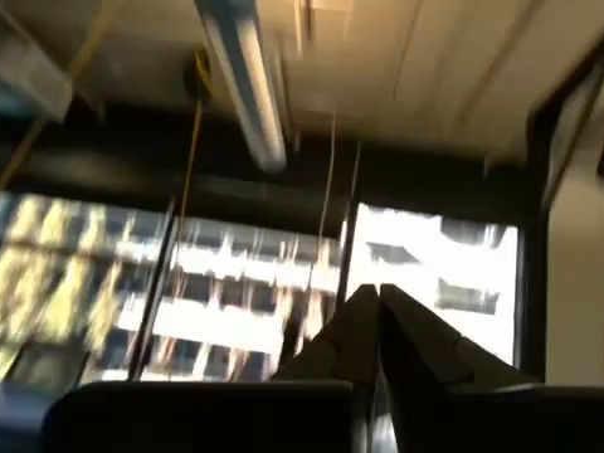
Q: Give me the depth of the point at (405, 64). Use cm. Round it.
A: 269 cm, roughly.
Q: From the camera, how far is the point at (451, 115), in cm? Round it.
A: Its depth is about 308 cm.
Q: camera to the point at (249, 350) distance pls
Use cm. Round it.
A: The depth is 344 cm.
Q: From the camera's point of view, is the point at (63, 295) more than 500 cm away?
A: no
